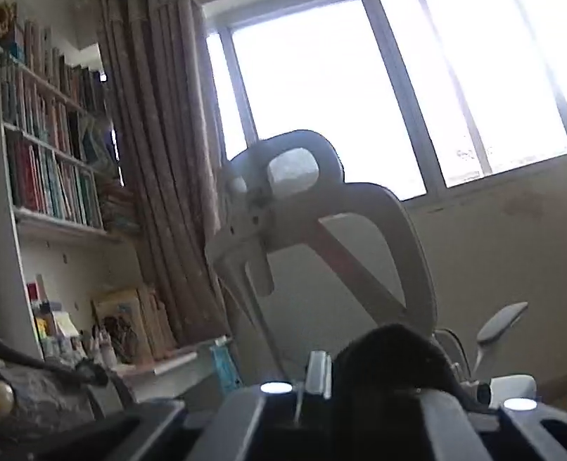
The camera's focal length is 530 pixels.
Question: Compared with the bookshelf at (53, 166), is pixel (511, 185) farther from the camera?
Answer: Yes.

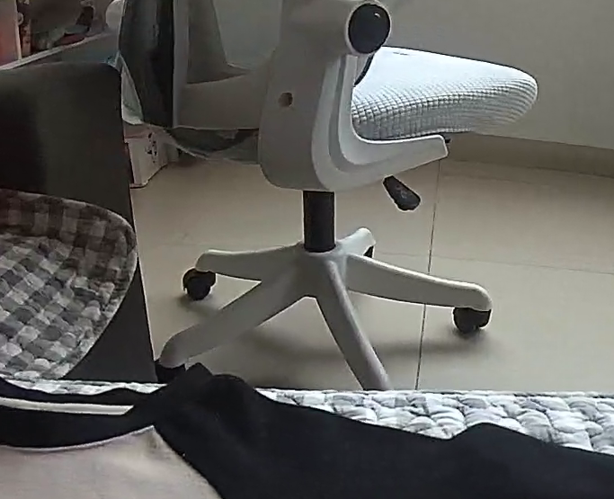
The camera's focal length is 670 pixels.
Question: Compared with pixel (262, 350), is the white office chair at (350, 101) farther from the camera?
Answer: No.

